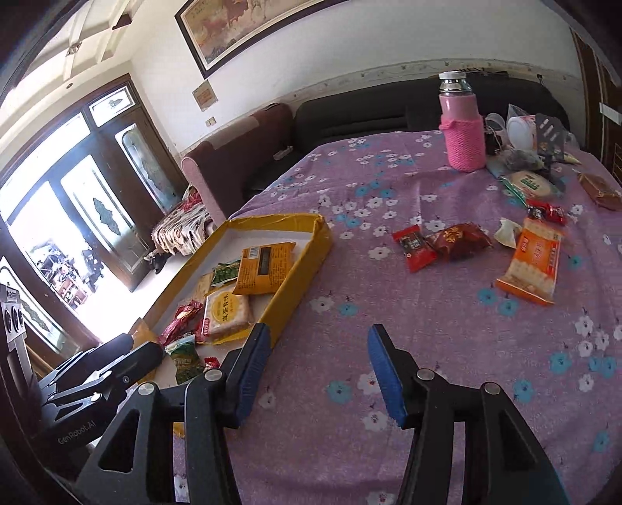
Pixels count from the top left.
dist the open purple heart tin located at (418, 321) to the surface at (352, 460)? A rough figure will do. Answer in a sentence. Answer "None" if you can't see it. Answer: None
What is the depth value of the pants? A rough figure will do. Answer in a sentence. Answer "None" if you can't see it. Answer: None
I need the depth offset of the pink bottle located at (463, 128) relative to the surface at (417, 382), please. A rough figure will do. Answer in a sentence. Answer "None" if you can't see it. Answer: The pink bottle located at (463, 128) sits 225 mm further back.
